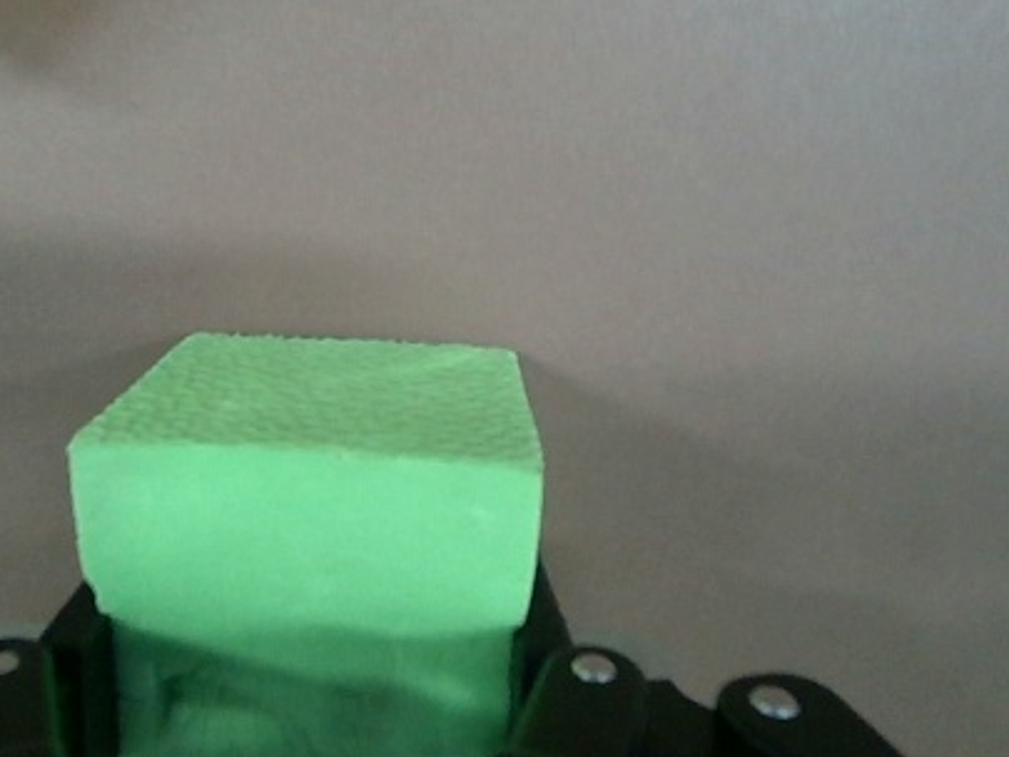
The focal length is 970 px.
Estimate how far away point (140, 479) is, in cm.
11.8
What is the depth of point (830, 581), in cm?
17.9
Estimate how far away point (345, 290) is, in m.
0.178
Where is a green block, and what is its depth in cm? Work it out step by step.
Position in the image: (310, 511)
Opposite edges: (90, 582), (531, 582)
Size in the image = 531 − 90 = 441 px
Physical size ≈ 5.6 cm
Depth = focal length × physical size ÷ size in the image = 970 × 5.6 ÷ 441 = 12.3 cm
